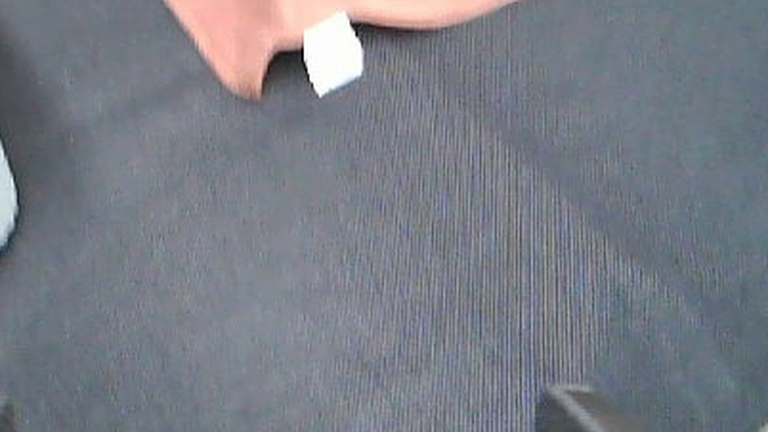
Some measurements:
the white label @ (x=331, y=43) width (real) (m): 0.031
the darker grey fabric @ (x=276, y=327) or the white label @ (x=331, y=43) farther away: white label
